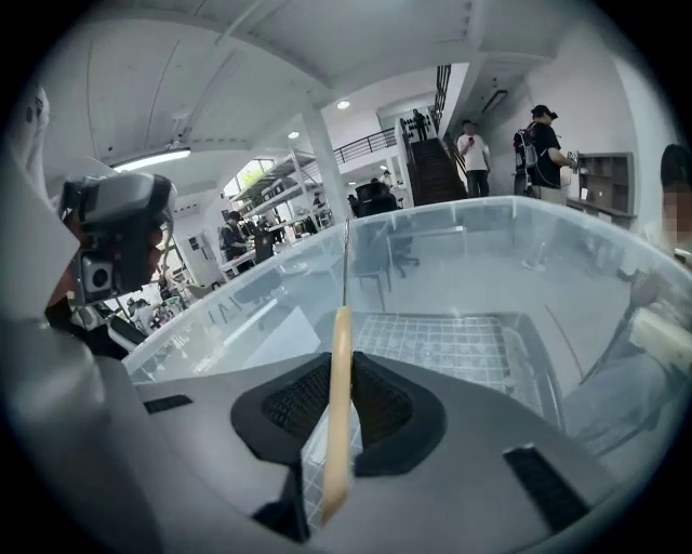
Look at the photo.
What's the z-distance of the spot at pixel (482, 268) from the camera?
296 millimeters

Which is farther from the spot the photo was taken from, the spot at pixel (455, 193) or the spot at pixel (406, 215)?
the spot at pixel (455, 193)

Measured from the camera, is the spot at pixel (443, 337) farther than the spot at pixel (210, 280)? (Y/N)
N

